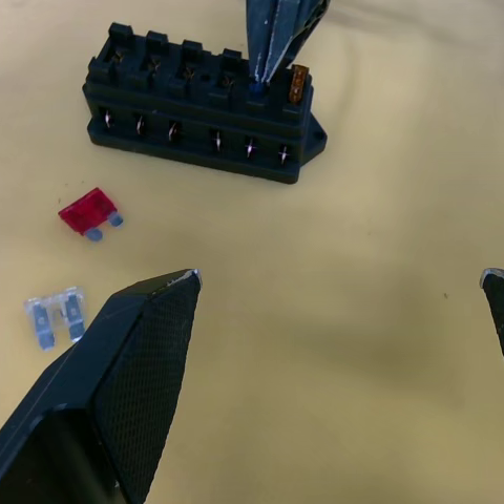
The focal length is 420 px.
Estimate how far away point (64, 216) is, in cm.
16.4
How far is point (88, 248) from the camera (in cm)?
17.2
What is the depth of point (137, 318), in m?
0.069
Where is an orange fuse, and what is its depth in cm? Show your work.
Position in the image: (297, 81)
Opposite edges: (295, 103), (300, 65)
Size in the image = sqrt((300 - 295)^2 + (103 - 65)^2) = 38 px
Real size ≈ 1.7 cm
Distance = focal length * real size / size in the image = 420 * 1.7 / 38 = 18.8 cm
